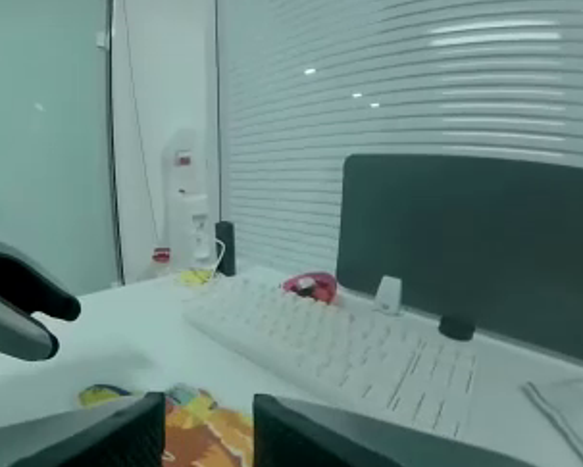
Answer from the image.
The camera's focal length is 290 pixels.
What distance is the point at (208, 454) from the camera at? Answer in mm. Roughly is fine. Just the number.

189

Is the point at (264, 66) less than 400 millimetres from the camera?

no

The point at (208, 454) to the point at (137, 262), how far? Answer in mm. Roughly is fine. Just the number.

1808

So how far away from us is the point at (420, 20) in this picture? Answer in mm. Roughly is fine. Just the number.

443

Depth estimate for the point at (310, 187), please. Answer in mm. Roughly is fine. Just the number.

625

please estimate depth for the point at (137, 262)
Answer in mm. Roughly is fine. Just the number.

1727

